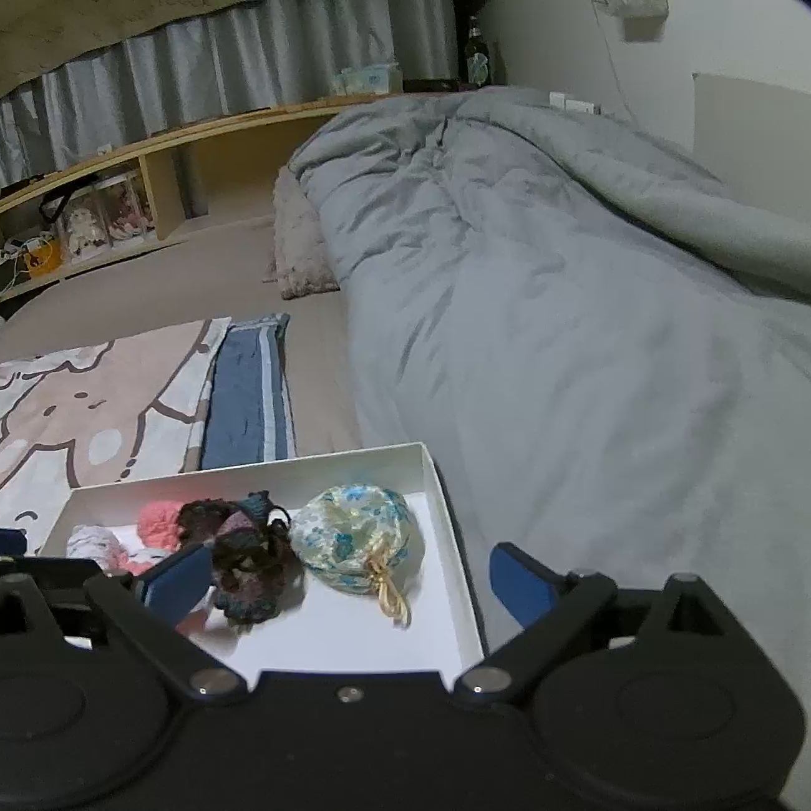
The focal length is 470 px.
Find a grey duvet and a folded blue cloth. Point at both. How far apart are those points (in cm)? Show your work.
Grey duvet: at (563, 300), depth ≈ 31.5 cm
Folded blue cloth: at (248, 400), depth ≈ 51.7 cm
Offset in the image plane ≈ 28.4 cm
Depth offset = 51.7 - 31.5 = 20.2 cm
Total distance = √(offset in the image plane² + depth offset²) = √(28.4² + 20.2²) = 34.9 cm
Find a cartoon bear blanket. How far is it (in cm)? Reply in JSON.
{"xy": [33, 412], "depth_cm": 56.2}
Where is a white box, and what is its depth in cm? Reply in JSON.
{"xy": [460, 599], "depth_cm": 25.3}
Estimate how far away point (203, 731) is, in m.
0.04
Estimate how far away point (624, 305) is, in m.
0.29
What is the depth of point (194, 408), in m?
0.50
